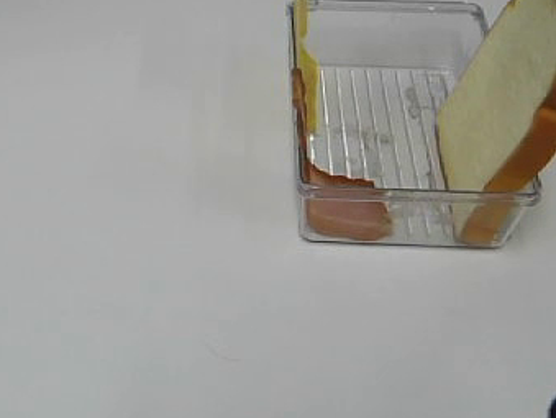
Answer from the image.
The real-world distance between the spot at x=0, y=249 and the spot at x=338, y=279 is approximately 7.6 inches.
In camera coordinates, the spot at x=22, y=310 has a depth of 16.7 inches.
The real-world distance between the spot at x=22, y=310 and the spot at x=117, y=58 is approximately 9.1 inches.
Checking the spot at x=338, y=279 against the spot at x=117, y=58, the farther from the camera turns out to be the spot at x=117, y=58.
Measured from the camera, the spot at x=410, y=143 is 21.6 inches away.
The spot at x=410, y=143 lies at a distance from the spot at x=151, y=346 of about 9.2 inches.
The distance from the camera to the spot at x=0, y=249 comes out to 17.8 inches.
The photo places the spot at x=151, y=346 at a depth of 16.4 inches.
